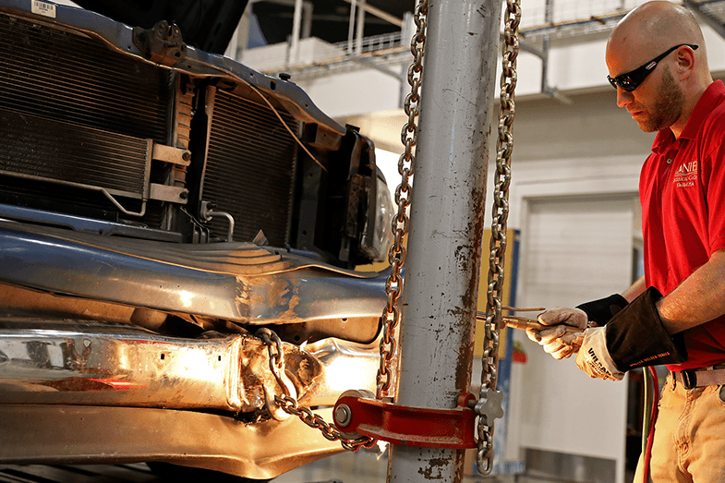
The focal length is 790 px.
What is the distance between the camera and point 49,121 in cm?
231

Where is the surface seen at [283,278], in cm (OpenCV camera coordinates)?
(-23, 11, 230)

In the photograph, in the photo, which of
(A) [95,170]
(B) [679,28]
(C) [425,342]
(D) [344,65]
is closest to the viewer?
(C) [425,342]

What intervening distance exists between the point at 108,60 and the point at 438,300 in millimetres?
1490

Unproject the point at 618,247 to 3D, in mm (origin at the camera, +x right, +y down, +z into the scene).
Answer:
(2116, 46, 6479)

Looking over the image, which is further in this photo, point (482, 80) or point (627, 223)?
point (627, 223)

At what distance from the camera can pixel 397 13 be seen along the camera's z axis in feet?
37.9

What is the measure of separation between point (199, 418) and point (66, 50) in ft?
3.75

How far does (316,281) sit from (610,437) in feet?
15.4

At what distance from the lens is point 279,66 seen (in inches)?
344

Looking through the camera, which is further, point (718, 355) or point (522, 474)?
point (522, 474)

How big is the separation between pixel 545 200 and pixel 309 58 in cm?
316

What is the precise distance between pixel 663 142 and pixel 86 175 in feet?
5.35

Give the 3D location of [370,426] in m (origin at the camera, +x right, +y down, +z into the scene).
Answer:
(0.02, 0.35, 1.50)

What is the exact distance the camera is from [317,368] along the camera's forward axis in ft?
7.49

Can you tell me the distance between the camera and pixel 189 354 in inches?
81.2

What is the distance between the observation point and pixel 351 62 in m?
7.83

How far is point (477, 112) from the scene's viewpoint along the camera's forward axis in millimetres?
1498

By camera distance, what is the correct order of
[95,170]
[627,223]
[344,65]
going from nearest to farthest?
[95,170] → [627,223] → [344,65]

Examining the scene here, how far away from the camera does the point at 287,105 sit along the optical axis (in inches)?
105

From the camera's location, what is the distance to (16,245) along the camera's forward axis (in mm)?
1864

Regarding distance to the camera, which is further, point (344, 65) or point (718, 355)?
point (344, 65)

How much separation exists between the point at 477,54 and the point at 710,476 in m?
1.03
